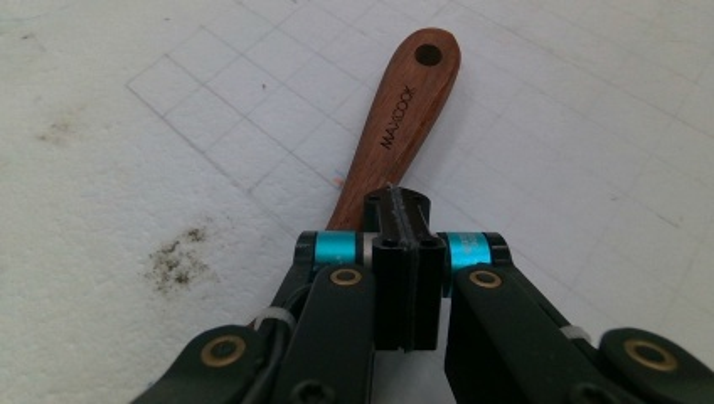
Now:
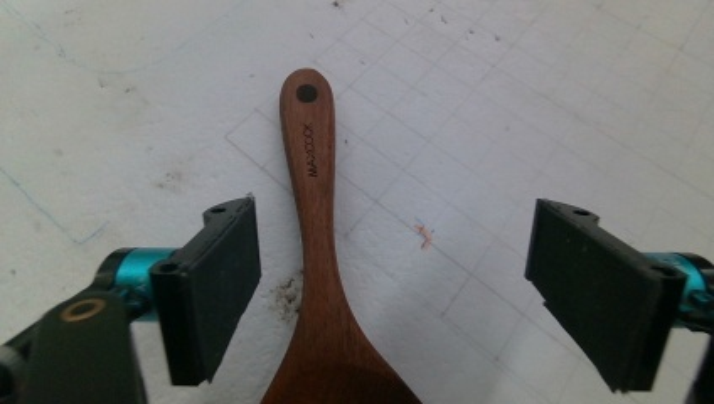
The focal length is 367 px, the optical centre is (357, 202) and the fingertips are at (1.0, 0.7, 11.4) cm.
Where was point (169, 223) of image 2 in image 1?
[45, 178]
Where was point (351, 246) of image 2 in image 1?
[253, 204]
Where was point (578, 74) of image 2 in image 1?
[555, 5]
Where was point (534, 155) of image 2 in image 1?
[493, 97]
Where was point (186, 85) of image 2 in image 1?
[91, 30]
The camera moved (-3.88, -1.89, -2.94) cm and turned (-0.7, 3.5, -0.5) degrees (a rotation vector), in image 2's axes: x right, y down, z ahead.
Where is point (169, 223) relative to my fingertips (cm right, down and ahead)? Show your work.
In image 1: (45, 178)
Lens distortion: small
Corrected for the turn = (45, 178) rotated by (0.7, -3.5, 0.5) degrees = (4, 169)
Shift in x = 4 - 169 = -165 px
Pixels from centre = 4 - 357 = -353 px
Depth = (focal length · move right - pixels from centre · move ahead) / shift = (367 · (-3.88) - (-353) · (-2.94)) / (-165) = (-1423.96 - 1037.82) / (-165) = -2461.78 / (-165) = 14.9 cm
Right of the camera = (x - centre x) · depth / focal length = (169 - 357) · 14.9 / 367 = -7.6 cm
Down from the camera = (y - centre y) · depth / focal length = (223 - 202) · 14.9 / 367 = 0.9 cm
From the fingertips = (right, down, depth) - fingertips = (-7.6, 0.9, 14.9) - (1.0, 0.7, 11.4) = (-8.6, 0.2, 3.5) cm
Would the fingertips close on that exact spot? no
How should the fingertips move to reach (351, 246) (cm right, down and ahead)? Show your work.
In image 1: (253, 204)
Lens distortion: small
Corrected for the turn = (253, 204) rotated by (0.7, -3.5, 0.5) degrees = (228, 198)
Shift in x = 228 - 351 = -123 px
Pixels from centre = 228 - 357 = -129 px
Depth = (focal length · move right - pixels from centre · move ahead) / shift = (367 · (-3.88) - (-129) · (-2.94)) / (-123) = (-1423.96 - 379.26) / (-123) = -1803.22 / (-123) = 14.7 cm
Right of the camera = (x - centre x) · depth / focal length = (351 - 357) · 14.7 / 367 = -0.2 cm
Down from the camera = (y - centre y) · depth / focal length = (246 - 202) · 14.7 / 367 = 1.8 cm
From the fingertips = (right, down, depth) - fingertips = (-0.2, 1.8, 14.7) - (1.0, 0.7, 11.4) = (-1.2, 1.1, 3.3) cm
Would the fingertips close on that exact spot? no
